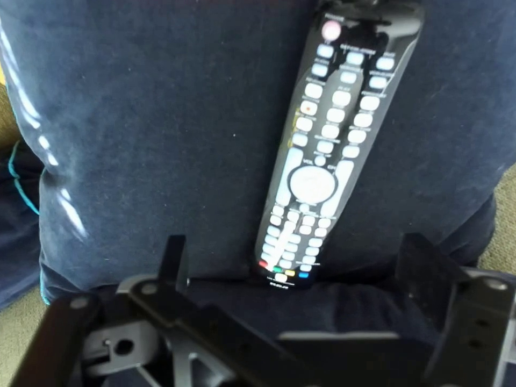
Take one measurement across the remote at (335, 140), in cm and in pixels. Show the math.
Physical size ≈ 4.8 cm
Opposite edges: (285, 122), (368, 153)
Size in the image = sqrt((368 - 285)^2 + (153 - 122)^2) = 89 px
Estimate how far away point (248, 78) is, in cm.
21.2
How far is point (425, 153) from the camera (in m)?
0.252
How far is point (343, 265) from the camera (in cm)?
32.6
